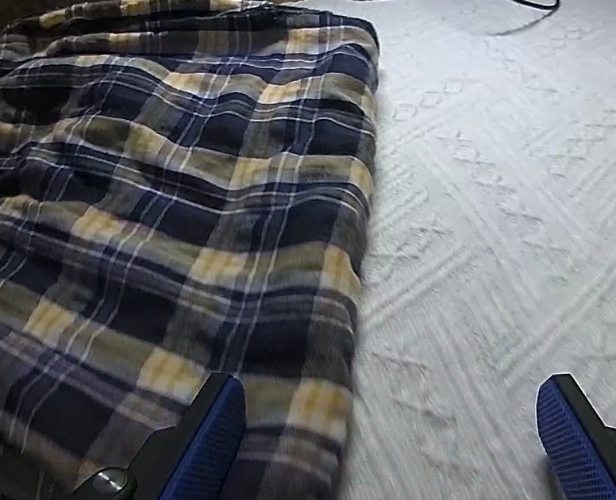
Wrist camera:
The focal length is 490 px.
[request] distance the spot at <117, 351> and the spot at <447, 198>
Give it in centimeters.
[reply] 12.2 cm
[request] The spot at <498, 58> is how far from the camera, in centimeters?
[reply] 22.6 cm
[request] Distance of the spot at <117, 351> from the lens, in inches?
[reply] 5.4 in
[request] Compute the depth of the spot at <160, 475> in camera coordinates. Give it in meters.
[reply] 0.076 m
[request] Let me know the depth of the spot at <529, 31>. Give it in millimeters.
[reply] 243 mm
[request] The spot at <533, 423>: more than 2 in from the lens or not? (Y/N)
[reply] Y
